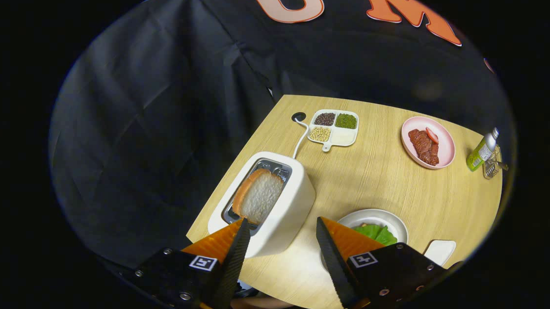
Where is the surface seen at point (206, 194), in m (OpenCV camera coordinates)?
(-0.421, 0.280, 0.900)

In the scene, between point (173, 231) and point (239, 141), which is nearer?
point (173, 231)

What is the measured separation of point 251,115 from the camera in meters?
1.00

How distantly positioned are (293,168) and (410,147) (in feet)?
1.24

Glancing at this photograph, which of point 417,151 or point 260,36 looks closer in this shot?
point 417,151

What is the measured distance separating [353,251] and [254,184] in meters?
0.16

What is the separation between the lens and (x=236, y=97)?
33.83 inches

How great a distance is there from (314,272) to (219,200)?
0.39 metres

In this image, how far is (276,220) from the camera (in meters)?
0.22

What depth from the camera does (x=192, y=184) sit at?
829 mm

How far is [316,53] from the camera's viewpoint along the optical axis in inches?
22.76

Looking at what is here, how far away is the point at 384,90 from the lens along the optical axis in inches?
20.02

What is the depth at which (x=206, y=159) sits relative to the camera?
2.947 ft

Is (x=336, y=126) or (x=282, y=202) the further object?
(x=336, y=126)

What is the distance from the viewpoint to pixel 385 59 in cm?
38.1

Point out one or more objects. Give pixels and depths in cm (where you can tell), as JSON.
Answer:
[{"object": "bread slice", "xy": [259, 195], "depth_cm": 21.9}, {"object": "white toaster", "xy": [290, 208], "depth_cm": 23.1}, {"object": "table", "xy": [380, 183], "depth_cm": 33.9}, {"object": "green bottle", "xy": [482, 151]}, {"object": "white plate", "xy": [380, 216], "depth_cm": 27.6}, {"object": "pink plate", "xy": [447, 143]}]

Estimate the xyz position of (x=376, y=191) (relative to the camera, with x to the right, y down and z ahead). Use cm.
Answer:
(24.9, 10.6, 33.3)

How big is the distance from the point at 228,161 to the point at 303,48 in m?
0.88
